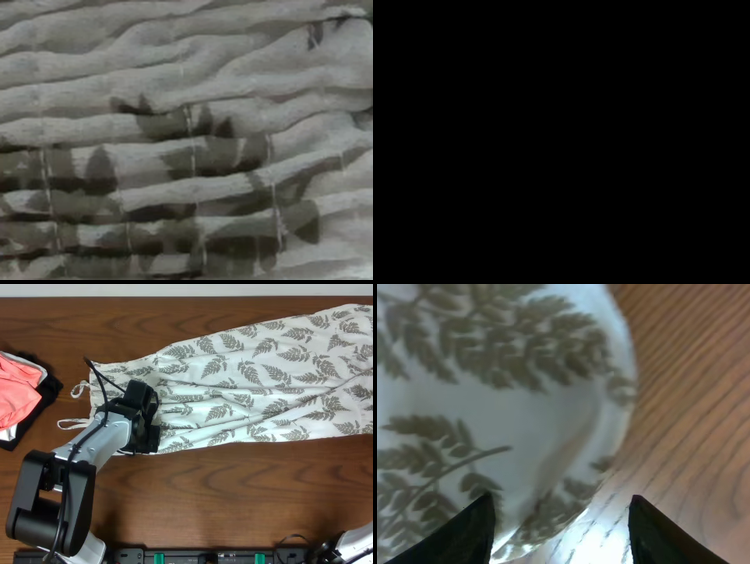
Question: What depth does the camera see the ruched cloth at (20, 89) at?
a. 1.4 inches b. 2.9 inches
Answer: b

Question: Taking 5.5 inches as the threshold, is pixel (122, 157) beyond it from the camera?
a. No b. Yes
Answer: a

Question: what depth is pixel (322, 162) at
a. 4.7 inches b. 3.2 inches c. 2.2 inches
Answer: b

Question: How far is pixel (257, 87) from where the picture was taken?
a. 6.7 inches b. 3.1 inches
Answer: b

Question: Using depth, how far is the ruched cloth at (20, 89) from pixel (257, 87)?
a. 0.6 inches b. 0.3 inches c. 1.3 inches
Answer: c

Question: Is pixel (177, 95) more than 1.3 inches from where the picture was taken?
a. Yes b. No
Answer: a

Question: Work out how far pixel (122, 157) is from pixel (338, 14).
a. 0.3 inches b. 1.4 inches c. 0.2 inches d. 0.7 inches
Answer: b

